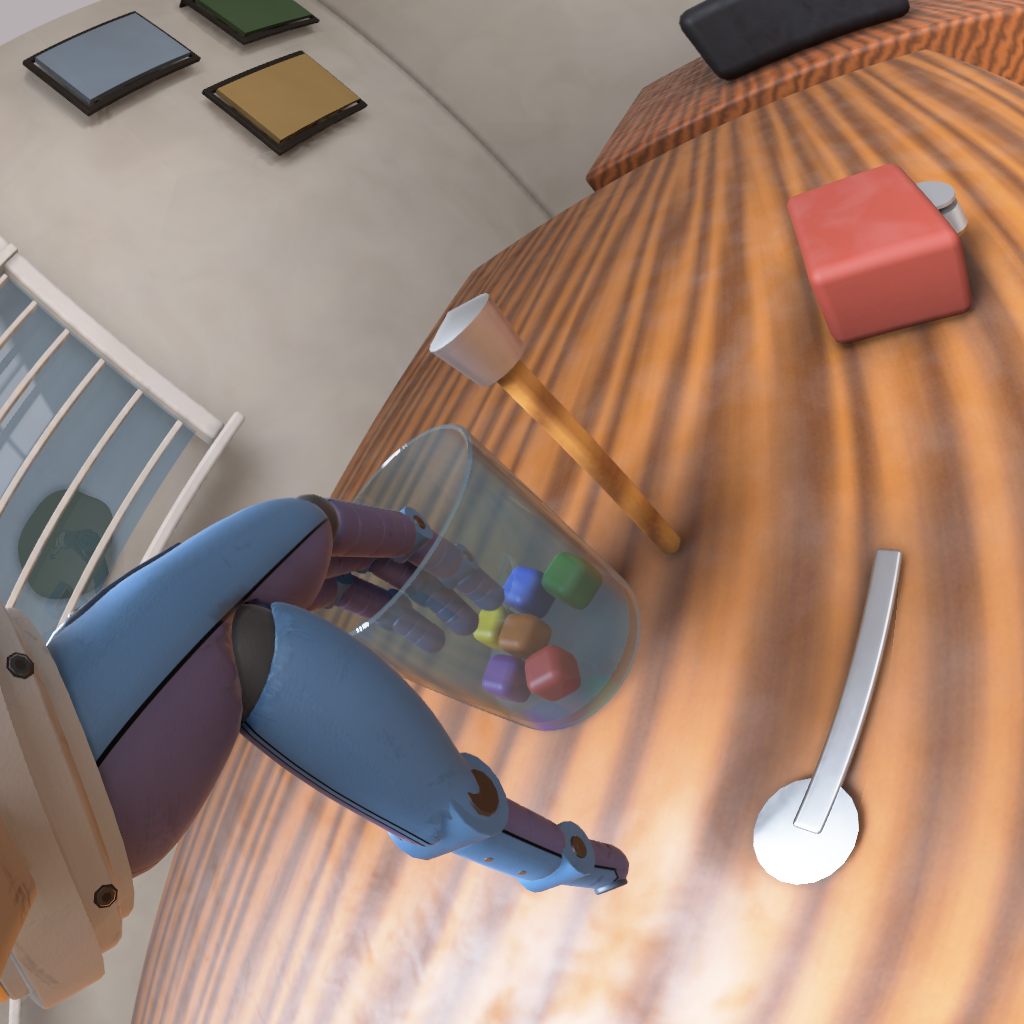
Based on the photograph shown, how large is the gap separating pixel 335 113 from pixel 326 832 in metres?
2.184

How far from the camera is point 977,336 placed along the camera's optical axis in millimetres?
159

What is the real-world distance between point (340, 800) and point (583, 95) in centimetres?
250.0

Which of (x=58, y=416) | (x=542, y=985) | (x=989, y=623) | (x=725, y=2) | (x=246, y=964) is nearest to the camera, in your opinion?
(x=989, y=623)

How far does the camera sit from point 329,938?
0.221 meters

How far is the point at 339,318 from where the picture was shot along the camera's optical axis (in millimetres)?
1370

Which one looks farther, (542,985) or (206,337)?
(206,337)

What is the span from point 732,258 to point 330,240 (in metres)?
1.446

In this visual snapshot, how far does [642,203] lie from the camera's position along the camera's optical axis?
57.0 cm

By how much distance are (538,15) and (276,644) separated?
2.485m

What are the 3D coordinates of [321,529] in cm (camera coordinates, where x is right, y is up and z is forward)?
(-4.7, -0.4, 11.6)

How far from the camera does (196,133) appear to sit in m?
1.024

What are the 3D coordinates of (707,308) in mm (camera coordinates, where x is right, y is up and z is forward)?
(148, 154, 333)

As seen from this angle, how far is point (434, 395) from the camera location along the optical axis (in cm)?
64.6

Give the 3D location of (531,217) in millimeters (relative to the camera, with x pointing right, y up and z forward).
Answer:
(97, 1464, 2163)

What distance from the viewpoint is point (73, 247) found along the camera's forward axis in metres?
0.790

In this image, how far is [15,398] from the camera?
2.021 ft

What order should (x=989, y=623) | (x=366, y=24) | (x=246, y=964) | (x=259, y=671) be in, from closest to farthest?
(x=259, y=671), (x=989, y=623), (x=246, y=964), (x=366, y=24)

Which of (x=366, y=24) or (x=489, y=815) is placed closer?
(x=489, y=815)

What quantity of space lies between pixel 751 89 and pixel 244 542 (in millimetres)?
996

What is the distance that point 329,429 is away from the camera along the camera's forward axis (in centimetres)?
131.1

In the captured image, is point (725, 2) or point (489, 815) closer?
point (489, 815)

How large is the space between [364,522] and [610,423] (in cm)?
23.1
